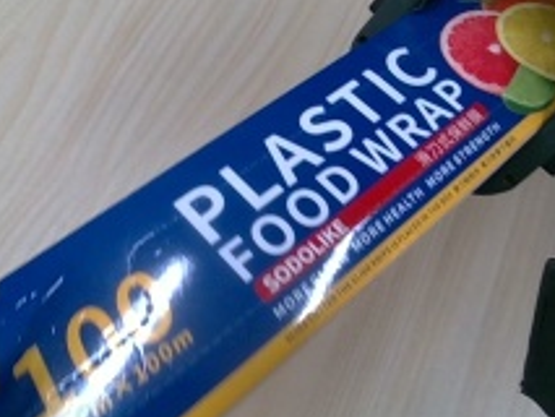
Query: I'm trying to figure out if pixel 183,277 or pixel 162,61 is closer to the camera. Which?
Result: It looks like pixel 183,277 is nearer.
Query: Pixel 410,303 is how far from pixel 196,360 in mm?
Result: Looks like 163 millimetres.
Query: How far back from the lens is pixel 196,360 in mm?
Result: It's roughly 119 millimetres from the lens.
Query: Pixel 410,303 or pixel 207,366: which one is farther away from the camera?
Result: pixel 410,303
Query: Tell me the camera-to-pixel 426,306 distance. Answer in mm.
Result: Somewhere near 264 millimetres.
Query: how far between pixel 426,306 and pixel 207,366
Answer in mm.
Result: That's roughly 167 millimetres.
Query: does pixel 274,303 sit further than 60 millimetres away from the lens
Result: Yep
